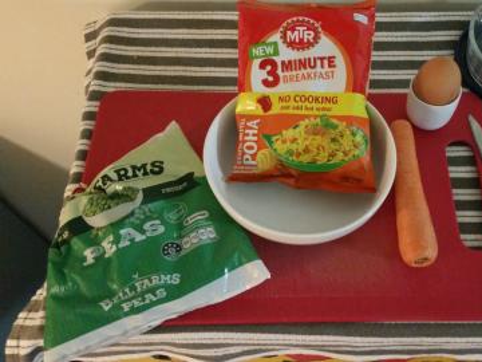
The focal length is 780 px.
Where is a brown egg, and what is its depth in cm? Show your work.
Position in the image: (438, 81)
Opposite edges: (422, 99), (454, 61)
Apparent size = √((454 - 422)² + (99 - 61)²) = 50 px
True size ≈ 4.7 cm
Distance = focal length · true size / apparent size = 780 · 4.7 / 50 = 73.3 cm
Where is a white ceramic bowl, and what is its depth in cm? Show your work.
Position in the image: (289, 201)
Opposite edges: (208, 181), (384, 197)
Apparent size = √((384 - 208)² + (197 - 181)²) = 177 px
True size ≈ 16.3 cm
Distance = focal length · true size / apparent size = 780 · 16.3 / 177 = 71.8 cm
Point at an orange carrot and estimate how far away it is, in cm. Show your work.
Position in the image: (411, 203)
Opposite edges: (400, 119), (421, 266)
Apparent size = √((421 - 400)² + (266 - 119)²) = 148 px
True size ≈ 13.3 cm
Distance = focal length · true size / apparent size = 780 · 13.3 / 148 = 70.1 cm
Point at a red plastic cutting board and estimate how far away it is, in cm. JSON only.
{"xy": [360, 252], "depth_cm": 69.9}
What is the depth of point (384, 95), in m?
0.79
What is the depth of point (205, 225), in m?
0.69
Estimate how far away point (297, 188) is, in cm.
71.5
